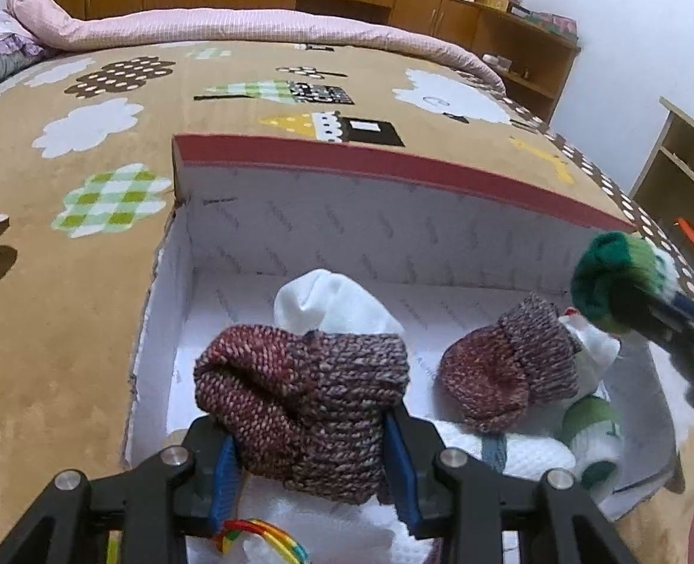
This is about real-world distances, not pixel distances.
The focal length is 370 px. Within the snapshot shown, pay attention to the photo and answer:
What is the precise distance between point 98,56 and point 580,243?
103.5cm

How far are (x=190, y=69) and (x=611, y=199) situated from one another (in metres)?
0.790

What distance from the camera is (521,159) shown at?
494mm

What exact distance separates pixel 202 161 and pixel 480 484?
0.148 m

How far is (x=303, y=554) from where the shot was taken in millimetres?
73

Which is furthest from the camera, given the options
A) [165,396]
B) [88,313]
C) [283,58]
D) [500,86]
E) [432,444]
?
[500,86]

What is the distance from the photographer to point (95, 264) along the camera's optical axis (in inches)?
7.80

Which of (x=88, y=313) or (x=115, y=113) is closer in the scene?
(x=88, y=313)

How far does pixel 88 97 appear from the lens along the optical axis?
435 millimetres

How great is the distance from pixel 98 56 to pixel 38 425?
0.947 m

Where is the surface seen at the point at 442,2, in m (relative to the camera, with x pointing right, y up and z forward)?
(0.642, 1.729, 1.731)

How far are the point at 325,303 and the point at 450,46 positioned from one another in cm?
119.2

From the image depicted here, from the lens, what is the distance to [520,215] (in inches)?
7.23

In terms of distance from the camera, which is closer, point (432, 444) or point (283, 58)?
point (432, 444)

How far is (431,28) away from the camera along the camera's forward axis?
1.873 meters

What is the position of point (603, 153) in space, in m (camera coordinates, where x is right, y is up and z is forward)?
(1.304, 0.645, 1.425)

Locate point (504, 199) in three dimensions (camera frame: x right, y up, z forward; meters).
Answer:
(0.082, 0.043, 0.174)

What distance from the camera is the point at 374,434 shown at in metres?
0.095

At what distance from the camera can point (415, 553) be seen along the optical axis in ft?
0.355

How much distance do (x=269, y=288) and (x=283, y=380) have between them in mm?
118

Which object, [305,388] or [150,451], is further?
[150,451]

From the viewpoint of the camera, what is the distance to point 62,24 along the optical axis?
24.10 inches

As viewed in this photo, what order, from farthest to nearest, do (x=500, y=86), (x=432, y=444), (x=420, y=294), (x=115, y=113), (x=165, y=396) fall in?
(x=500, y=86) → (x=115, y=113) → (x=420, y=294) → (x=165, y=396) → (x=432, y=444)
